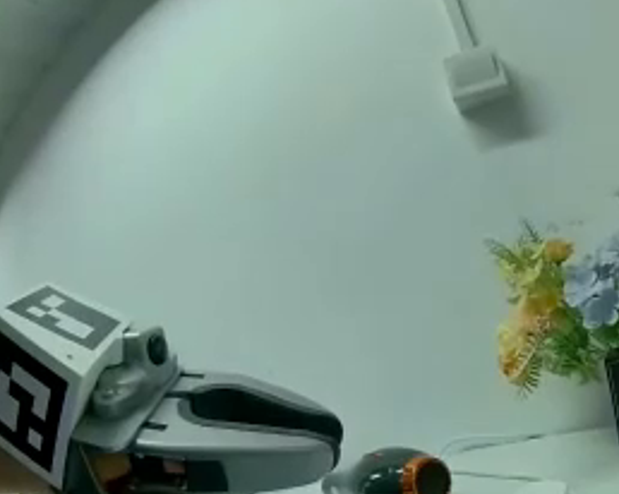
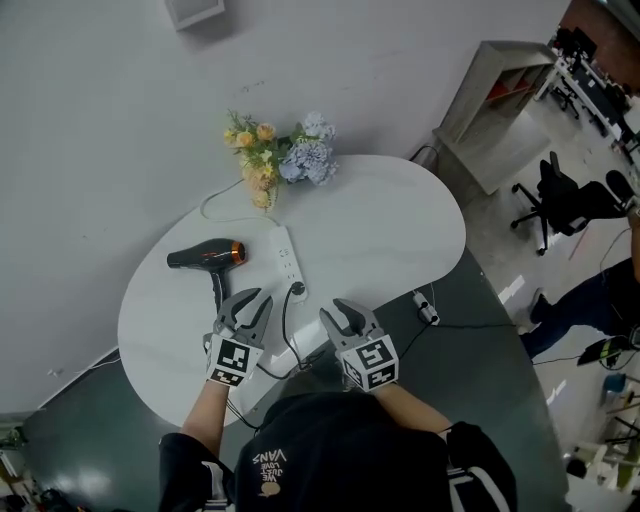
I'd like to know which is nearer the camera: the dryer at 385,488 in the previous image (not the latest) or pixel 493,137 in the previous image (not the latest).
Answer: the dryer at 385,488 in the previous image (not the latest)
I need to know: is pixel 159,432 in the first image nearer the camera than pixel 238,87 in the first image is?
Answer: yes
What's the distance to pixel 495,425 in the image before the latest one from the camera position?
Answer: 475 mm
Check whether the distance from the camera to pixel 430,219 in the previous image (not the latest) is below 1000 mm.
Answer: yes
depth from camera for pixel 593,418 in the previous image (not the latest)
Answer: 385 mm
